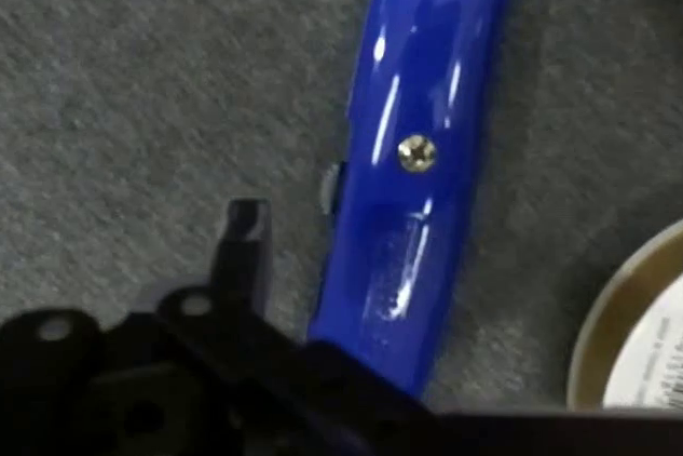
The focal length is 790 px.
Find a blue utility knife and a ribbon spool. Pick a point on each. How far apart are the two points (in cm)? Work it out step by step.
Blue utility knife: at (415, 79), depth ≈ 17.8 cm
Ribbon spool: at (650, 289), depth ≈ 18.6 cm
Gap across the image ≈ 7.4 cm
Depth gap = 18.6 − 17.8 = 0.8 cm
Distance = √(gap across the image² + depth gap²) = √(7.4² + 0.8²) = 7.4 cm
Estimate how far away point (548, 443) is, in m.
0.09
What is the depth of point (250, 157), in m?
0.19
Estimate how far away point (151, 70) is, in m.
0.19
